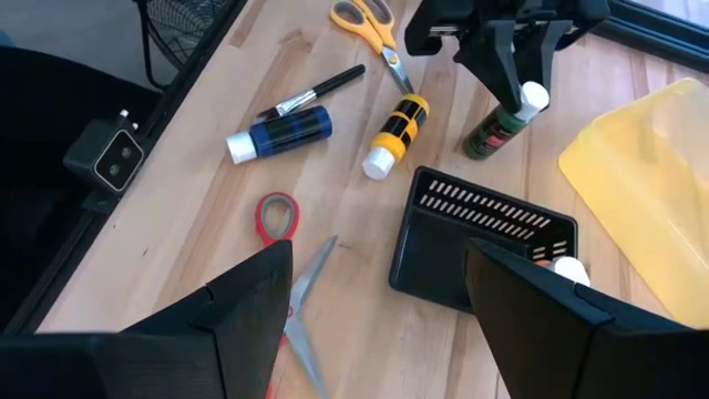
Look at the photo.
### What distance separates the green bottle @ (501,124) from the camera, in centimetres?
About 33.5 cm

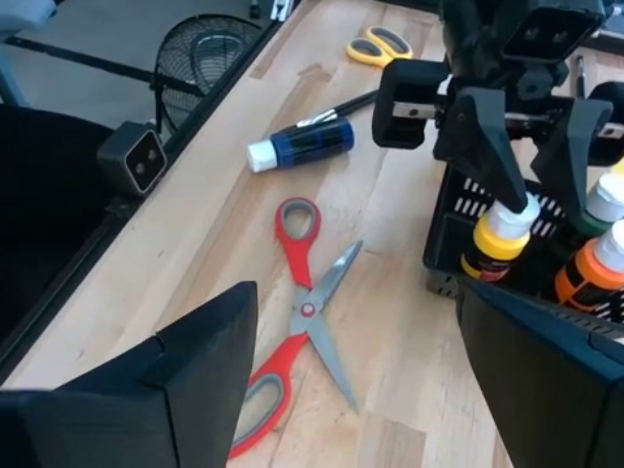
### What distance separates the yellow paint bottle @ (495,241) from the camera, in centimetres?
About 26.7 cm

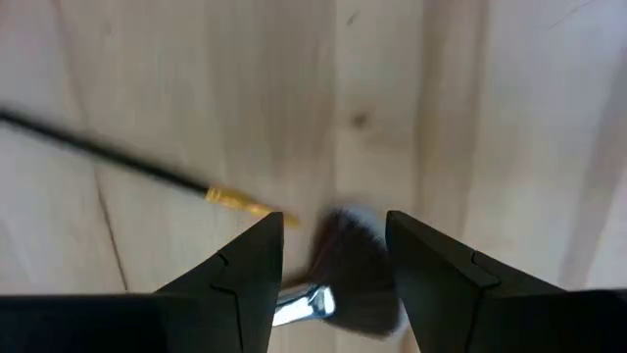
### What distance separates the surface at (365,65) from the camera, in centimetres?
About 11.6 cm

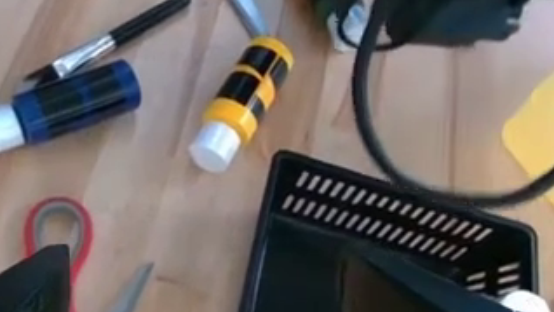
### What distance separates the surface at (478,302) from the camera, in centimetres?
About 8.8 cm

